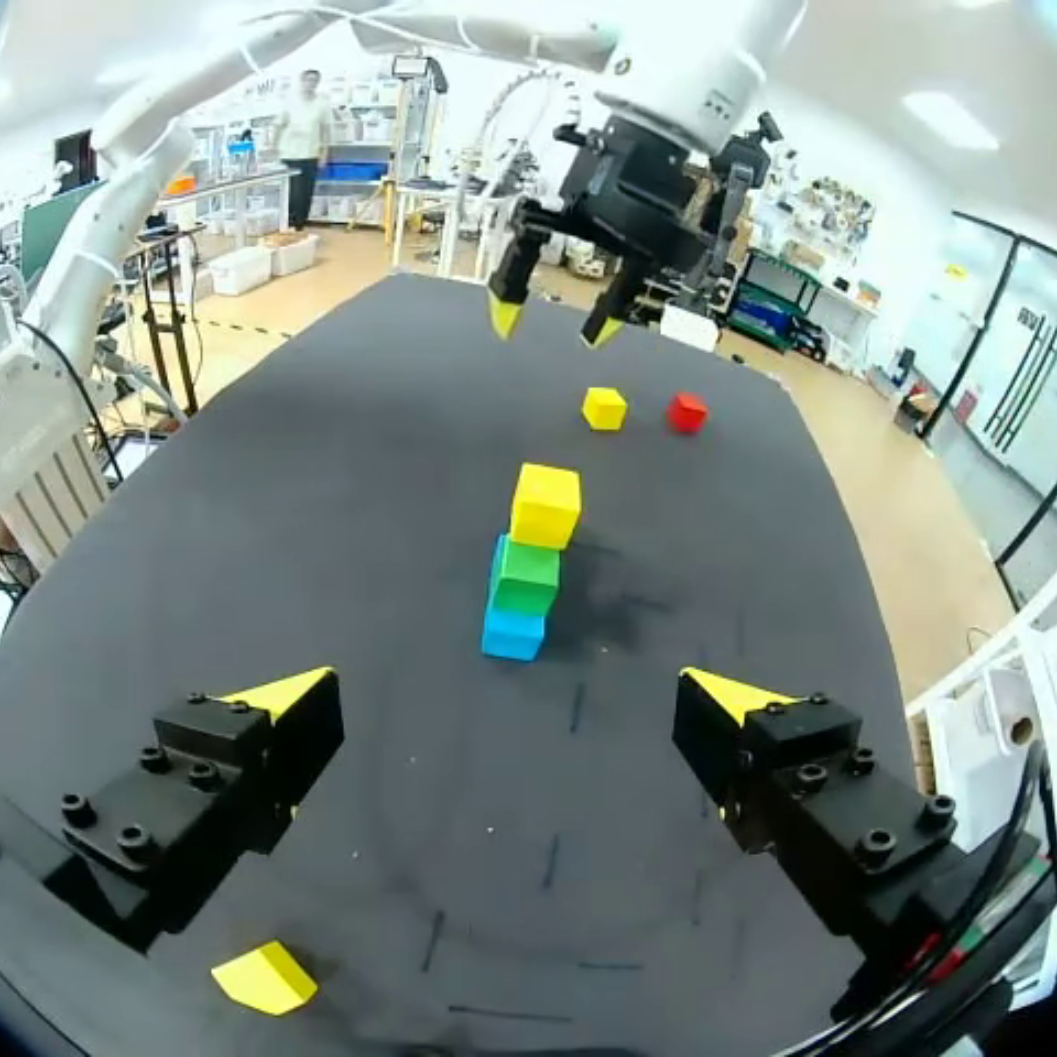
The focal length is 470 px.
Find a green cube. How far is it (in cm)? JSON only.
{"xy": [522, 571], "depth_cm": 23.3}
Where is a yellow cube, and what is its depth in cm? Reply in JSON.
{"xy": [547, 494], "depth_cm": 23.1}
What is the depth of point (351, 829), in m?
0.173
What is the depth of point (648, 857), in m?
0.185
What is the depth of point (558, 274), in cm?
315.9
